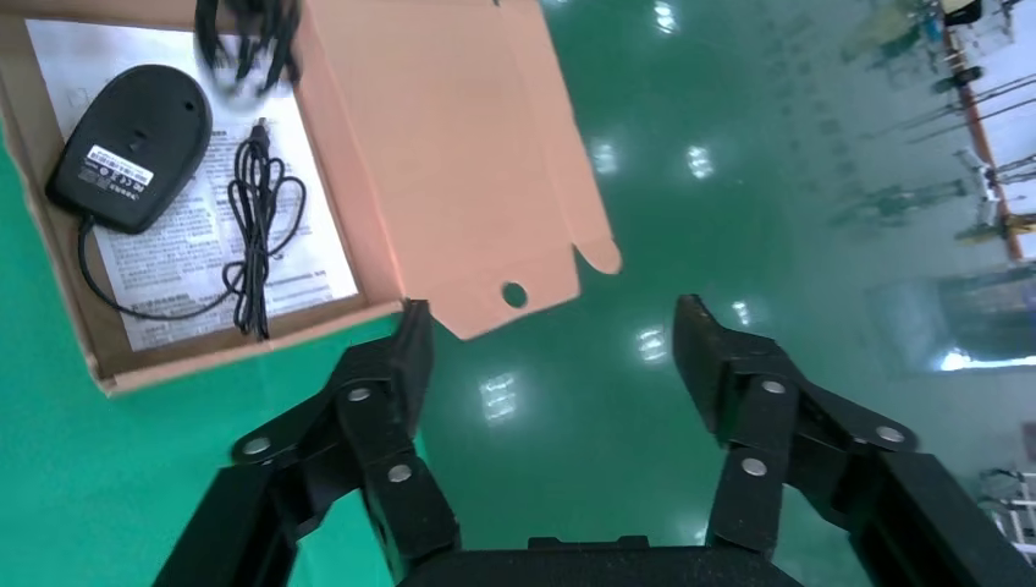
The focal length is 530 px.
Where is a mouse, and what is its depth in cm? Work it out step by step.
Location: (128, 147)
Opposite edges: (98, 223), (175, 69)
Size in the image = √((175 - 98)² + (223 - 69)²) = 172 px
Actual size ≈ 10.8 cm
Distance from the camera = focal length × actual size / size in the image = 530 × 10.8 / 172 = 33.3 cm
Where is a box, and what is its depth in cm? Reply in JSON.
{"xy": [452, 158], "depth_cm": 42.2}
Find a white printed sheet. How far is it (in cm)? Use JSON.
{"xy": [185, 232], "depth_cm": 34.2}
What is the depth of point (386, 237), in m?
0.39
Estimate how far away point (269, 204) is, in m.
0.38
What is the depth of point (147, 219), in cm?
32.0
